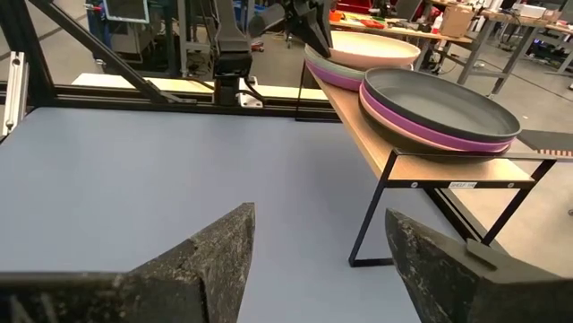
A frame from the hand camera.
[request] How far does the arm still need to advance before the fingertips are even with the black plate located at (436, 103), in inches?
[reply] 12.6
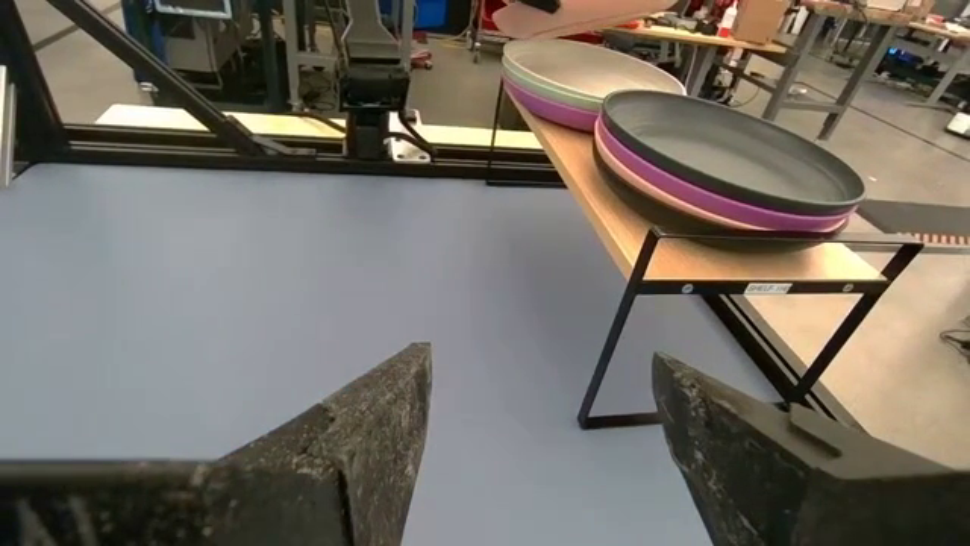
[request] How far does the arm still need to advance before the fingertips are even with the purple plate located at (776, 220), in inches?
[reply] 7.6
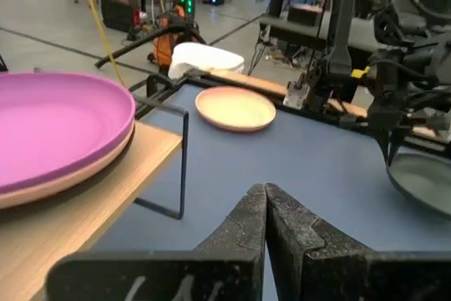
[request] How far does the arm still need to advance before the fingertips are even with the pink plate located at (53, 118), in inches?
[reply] 6.5
